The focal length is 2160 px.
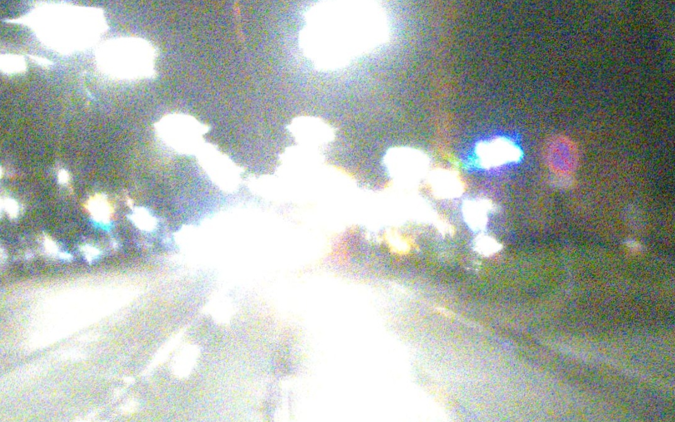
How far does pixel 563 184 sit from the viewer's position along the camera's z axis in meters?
34.3

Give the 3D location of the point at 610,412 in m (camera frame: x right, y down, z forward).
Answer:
(2.27, 1.66, 18.00)

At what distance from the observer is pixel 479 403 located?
19.0 metres

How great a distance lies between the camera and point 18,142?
228 ft

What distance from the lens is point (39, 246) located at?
72156 mm

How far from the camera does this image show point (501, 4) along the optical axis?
63.2m

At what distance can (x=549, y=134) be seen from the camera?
34.3 m

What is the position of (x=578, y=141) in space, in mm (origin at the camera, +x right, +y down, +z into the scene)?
(3805, -1086, 34325)

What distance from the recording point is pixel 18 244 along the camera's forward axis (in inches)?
2468

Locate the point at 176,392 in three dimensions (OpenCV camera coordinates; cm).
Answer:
(-141, 158, 1889)

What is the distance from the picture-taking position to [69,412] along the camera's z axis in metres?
17.4

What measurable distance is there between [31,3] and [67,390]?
135 ft

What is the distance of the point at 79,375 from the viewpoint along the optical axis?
69.6 ft
